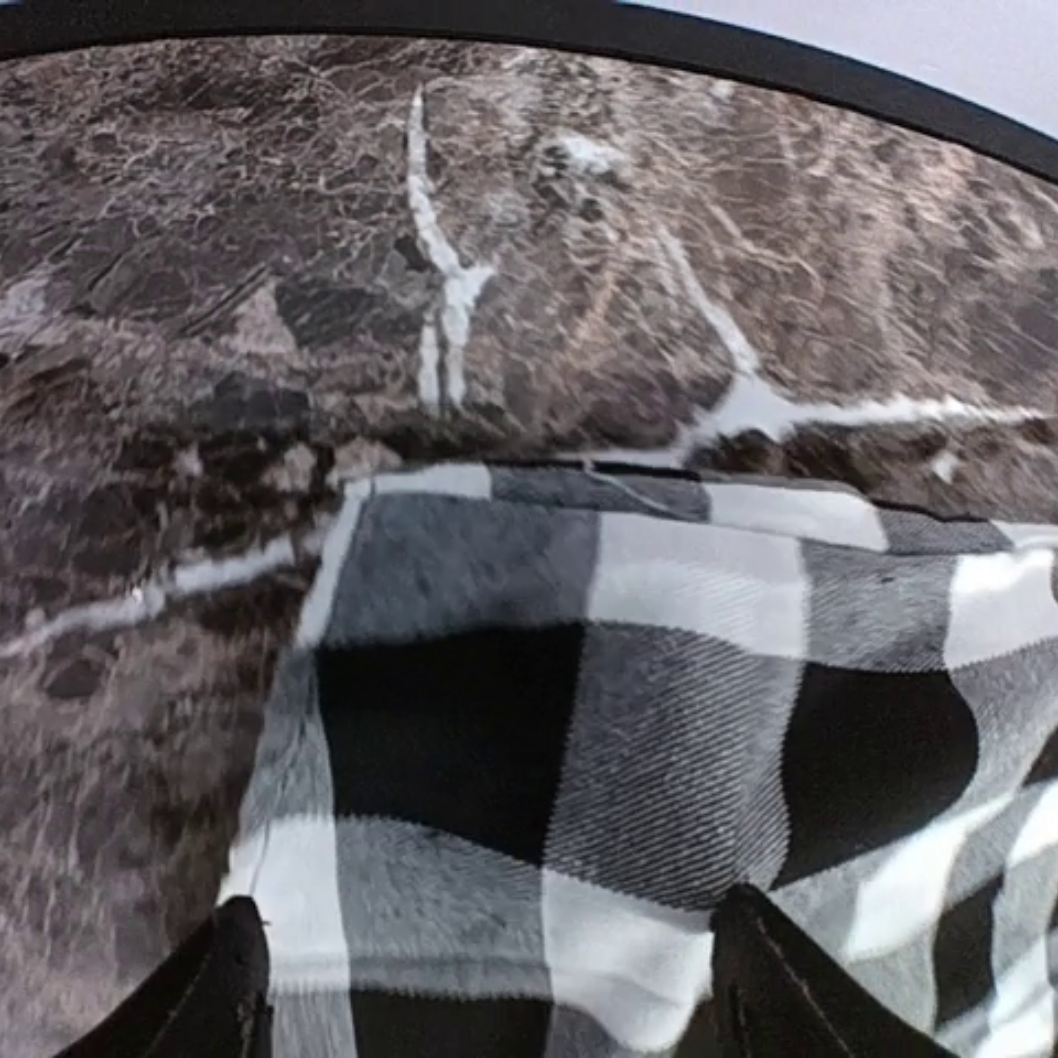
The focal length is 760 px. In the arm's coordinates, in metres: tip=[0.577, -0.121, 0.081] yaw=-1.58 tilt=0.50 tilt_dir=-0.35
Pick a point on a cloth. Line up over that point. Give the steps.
Cloth: pixel (530, 770)
Spot straight below the gripper: (456, 847)
Offset right in the picture: about 0.014 m
Offset up in the picture: about 0.013 m
Picture right, in the arm's axes = (cos(yaw), sin(yaw)) = (cos(-1.58), sin(-1.58)) = (-0.009, -1.000)
Picture up, in the arm's axes = (-sin(yaw), cos(yaw)) = (1.000, -0.009)
Move = offset right * picture right + offset up * picture up = 0.014 * (-0.009, -1.000) + 0.013 * (1.000, -0.009) = (0.013, -0.014) m
Target = tip + move = (0.577, -0.121) + (0.013, -0.014) = (0.590, -0.135) m
Distance to move = sqrt(0.013^2 + (-0.014)^2) = 0.019 m
Lined up before the move (within 0.02 m)? 0.019 < 0.02, so yes
